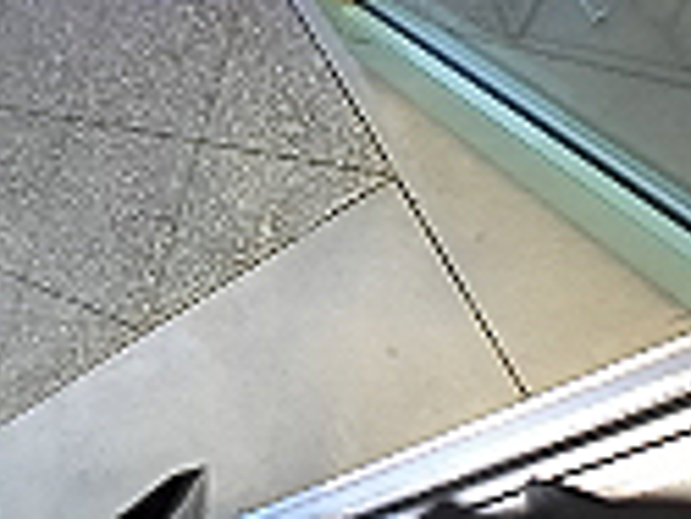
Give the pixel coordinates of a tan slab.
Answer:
[533,295]

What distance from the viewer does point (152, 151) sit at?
117.9cm

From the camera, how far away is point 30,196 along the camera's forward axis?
4.154 feet

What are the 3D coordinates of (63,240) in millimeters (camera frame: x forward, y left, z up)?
(1214, 714, 49)

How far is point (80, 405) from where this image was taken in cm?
103.5

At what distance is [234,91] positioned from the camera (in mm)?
1120

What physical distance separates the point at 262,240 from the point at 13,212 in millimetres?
739

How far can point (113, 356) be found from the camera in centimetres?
99.2

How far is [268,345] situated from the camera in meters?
1.011

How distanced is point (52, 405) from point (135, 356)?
246mm

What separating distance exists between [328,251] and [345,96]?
0.325 metres

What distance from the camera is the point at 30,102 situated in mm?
1294

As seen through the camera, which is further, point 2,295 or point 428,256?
point 2,295

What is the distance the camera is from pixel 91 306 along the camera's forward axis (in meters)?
1.024

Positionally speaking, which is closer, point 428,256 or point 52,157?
point 428,256

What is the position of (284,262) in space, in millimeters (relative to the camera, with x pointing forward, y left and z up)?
(930, 114, -5)

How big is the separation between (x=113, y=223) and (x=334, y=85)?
63.2cm
